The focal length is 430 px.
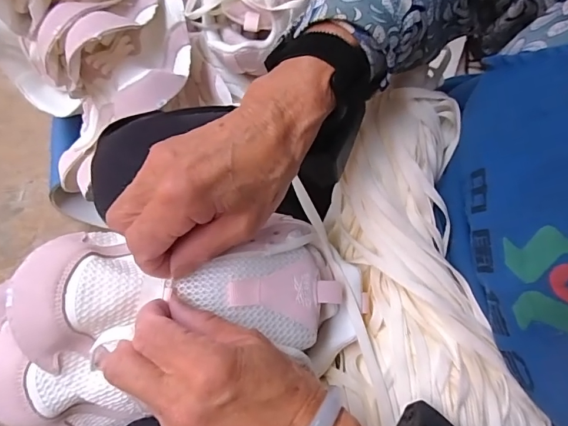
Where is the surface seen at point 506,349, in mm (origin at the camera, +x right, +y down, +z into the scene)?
(145, 89, 281)

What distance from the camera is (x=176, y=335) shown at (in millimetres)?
217

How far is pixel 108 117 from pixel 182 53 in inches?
4.52

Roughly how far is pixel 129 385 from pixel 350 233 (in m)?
0.199

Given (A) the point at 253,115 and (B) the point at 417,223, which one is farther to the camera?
(B) the point at 417,223

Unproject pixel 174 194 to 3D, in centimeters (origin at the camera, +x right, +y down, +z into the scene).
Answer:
(-5.4, -0.9, 21.5)

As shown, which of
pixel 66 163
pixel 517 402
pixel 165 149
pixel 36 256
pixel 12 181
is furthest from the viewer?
pixel 12 181

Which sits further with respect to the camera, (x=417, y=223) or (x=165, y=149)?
(x=417, y=223)

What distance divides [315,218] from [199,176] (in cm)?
13.6

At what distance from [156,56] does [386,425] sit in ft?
1.416

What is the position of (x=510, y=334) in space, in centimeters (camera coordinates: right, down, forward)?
(14.4, 7.7, 27.4)

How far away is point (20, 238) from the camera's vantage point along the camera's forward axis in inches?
30.89

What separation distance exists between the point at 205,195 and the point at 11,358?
0.528 ft

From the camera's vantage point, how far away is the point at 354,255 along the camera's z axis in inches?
13.67

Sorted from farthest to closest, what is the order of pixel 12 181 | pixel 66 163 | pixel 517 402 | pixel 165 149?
pixel 12 181, pixel 66 163, pixel 517 402, pixel 165 149

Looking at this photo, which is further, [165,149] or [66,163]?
[66,163]

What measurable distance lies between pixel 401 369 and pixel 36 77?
72.0 centimetres

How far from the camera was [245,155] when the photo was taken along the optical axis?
0.230m

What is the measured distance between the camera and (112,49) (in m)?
0.492

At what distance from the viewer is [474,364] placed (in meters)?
0.296

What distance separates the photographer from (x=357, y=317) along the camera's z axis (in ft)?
1.035

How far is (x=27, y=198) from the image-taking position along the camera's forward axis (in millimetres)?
815

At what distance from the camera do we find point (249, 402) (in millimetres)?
207
